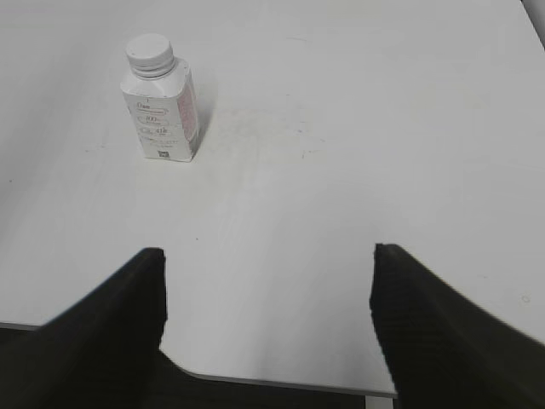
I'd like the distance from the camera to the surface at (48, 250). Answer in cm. 38.2 cm
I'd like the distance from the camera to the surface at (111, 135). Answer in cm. 46.8 cm
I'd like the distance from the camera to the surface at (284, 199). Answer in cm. 41.2 cm
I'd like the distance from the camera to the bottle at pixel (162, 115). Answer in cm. 39.1 cm
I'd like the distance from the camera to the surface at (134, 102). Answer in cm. 38.4 cm
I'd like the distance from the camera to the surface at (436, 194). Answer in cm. 41.3 cm
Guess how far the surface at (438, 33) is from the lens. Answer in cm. 57.1 cm
